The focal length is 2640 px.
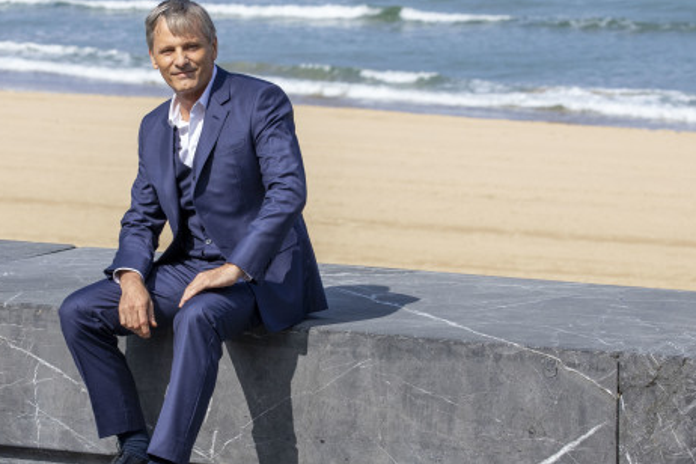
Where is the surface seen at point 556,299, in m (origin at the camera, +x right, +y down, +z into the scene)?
(0.61, 0.20, 7.74)

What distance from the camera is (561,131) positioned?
20600mm

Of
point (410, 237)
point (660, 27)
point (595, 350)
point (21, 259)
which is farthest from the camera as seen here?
point (660, 27)

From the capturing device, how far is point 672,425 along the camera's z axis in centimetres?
650

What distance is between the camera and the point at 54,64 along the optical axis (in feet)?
94.1

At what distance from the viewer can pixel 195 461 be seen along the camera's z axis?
732 centimetres

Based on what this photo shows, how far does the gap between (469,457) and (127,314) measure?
3.20 ft

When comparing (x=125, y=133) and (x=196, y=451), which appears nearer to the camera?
(x=196, y=451)

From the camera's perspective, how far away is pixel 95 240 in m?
14.8

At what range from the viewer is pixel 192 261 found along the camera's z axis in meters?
7.43

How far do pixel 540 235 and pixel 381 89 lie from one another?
10701 mm

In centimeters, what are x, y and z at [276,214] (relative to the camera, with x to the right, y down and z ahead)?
(-19, -5, 701)

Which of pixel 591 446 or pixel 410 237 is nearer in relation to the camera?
pixel 591 446

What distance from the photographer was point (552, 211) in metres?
16.2

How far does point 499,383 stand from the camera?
22.0 feet

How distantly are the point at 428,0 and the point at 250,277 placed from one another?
3257cm

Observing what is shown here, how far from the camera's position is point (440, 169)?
59.3ft

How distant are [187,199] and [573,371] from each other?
1340mm

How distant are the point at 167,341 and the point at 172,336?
0.02 m

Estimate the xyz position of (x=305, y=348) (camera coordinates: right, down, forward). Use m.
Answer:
(-0.11, 0.31, 6.95)

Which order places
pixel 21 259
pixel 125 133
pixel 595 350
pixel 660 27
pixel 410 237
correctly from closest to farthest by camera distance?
pixel 595 350 → pixel 21 259 → pixel 410 237 → pixel 125 133 → pixel 660 27

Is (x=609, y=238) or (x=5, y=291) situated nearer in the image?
(x=5, y=291)

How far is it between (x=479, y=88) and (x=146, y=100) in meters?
3.95
